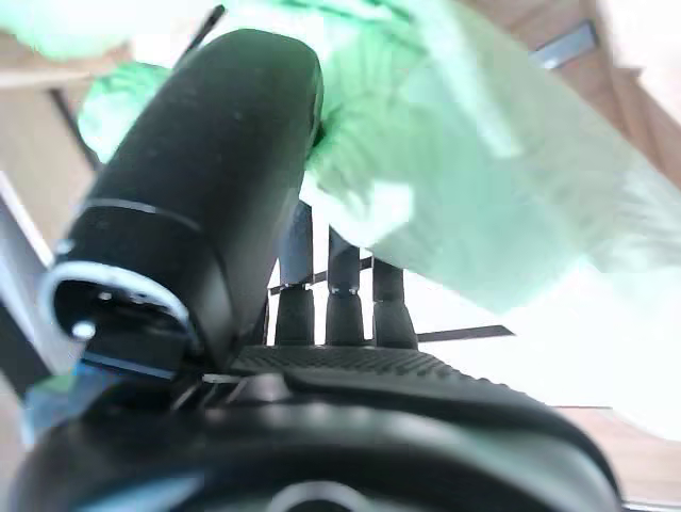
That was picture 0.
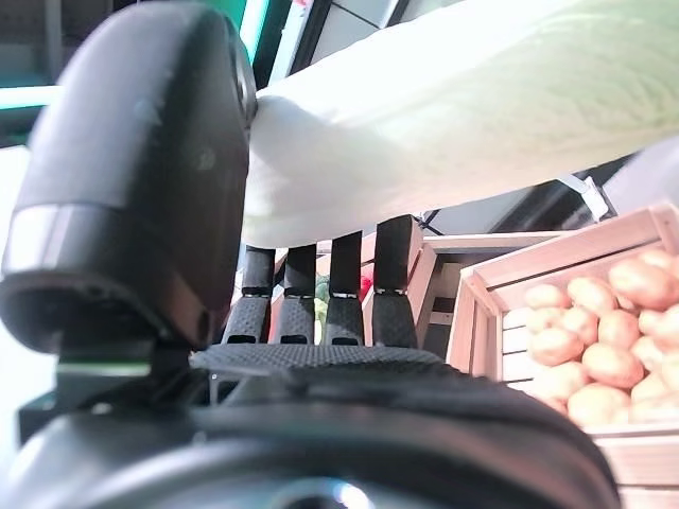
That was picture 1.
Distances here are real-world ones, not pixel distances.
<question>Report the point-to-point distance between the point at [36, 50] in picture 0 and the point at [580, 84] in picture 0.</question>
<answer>14.5 in</answer>
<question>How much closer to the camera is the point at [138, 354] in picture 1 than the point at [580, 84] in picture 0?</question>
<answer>3.6 in</answer>
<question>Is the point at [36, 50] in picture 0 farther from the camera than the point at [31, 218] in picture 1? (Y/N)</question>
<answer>Y</answer>
